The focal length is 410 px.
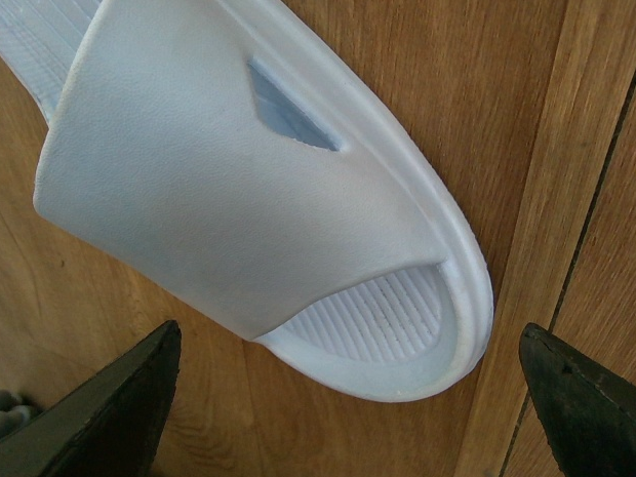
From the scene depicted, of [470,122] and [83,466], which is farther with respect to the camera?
[470,122]

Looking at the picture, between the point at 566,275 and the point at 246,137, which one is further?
the point at 566,275

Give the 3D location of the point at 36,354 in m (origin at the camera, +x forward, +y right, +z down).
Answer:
(0.307, -0.214, 0.088)

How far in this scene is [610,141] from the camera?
9.5 cm

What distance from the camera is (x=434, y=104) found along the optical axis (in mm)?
107

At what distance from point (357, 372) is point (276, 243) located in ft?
0.219

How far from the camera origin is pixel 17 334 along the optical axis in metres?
0.304

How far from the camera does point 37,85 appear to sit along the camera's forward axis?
0.139 meters

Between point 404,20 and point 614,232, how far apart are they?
7.6cm

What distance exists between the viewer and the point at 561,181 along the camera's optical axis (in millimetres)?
103

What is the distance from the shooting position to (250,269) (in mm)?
101

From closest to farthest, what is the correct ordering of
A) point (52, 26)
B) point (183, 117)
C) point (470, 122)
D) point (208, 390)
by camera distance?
point (183, 117) → point (470, 122) → point (52, 26) → point (208, 390)

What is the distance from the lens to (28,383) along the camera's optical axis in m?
0.342

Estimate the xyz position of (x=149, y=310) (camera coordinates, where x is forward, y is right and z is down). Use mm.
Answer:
(212, -88, 38)

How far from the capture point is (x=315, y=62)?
102 mm

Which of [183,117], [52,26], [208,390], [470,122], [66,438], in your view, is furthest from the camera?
[208,390]

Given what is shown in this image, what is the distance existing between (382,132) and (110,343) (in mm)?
224

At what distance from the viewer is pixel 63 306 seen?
0.251m

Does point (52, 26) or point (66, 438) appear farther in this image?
point (52, 26)

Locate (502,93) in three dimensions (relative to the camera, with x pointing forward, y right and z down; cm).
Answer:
(10.0, 4.5, -3.5)

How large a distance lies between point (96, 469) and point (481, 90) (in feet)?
0.371

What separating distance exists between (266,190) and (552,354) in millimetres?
71

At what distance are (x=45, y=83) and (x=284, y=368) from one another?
14.5 cm
